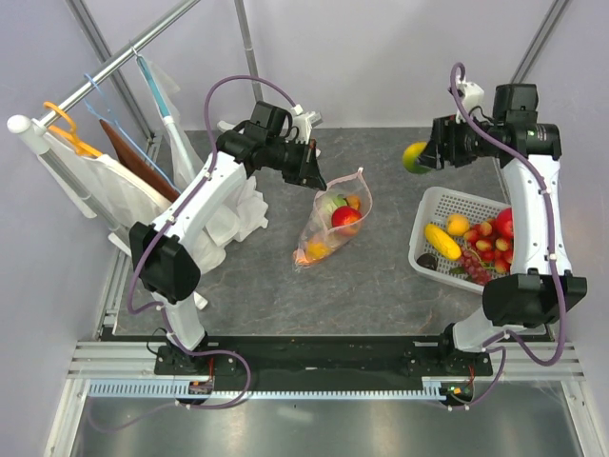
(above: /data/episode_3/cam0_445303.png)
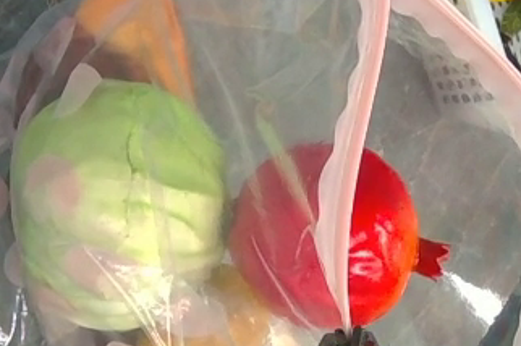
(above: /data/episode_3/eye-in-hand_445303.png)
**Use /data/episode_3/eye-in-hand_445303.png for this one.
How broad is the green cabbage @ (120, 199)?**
0.090 m

